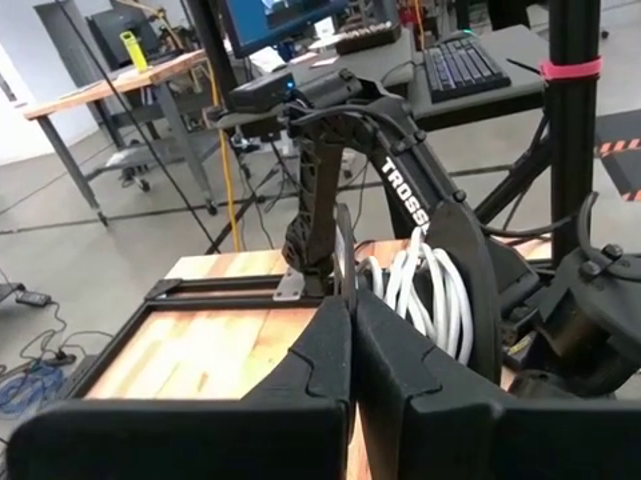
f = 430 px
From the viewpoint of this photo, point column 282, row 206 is 2.74 meters away.
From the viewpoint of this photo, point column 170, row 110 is 2.87 meters away.
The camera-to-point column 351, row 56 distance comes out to 1.17 meters.
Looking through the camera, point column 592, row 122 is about 0.46 meters away.
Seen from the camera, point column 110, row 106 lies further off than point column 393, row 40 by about 2.31 meters.
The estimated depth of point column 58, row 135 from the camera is 3.15 meters.
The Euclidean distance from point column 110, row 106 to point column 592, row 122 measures 3.78 meters.
